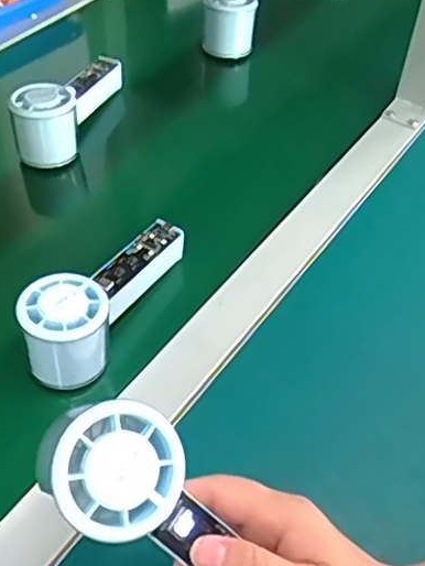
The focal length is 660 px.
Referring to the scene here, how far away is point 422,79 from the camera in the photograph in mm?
646

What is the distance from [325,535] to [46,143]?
413 millimetres

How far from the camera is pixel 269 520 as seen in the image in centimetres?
31.7

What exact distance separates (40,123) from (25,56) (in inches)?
12.13

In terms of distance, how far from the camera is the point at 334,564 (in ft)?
0.982

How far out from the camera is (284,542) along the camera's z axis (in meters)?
0.309

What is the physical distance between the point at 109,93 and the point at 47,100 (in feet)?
0.356

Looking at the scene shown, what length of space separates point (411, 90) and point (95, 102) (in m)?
0.316

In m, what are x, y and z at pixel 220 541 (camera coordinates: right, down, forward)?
(0.004, 0.117, 0.302)

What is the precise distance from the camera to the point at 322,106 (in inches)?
30.19

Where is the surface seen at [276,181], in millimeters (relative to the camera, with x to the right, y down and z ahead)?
(88, -140, 901)

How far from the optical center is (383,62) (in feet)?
2.161

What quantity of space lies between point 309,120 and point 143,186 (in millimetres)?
364

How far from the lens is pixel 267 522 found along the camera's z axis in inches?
12.47

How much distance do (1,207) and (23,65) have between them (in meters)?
0.185

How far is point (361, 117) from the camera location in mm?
732

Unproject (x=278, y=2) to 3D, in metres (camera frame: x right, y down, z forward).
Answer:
(0.148, -0.636, 1.485)

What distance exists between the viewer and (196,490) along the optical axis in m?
0.330
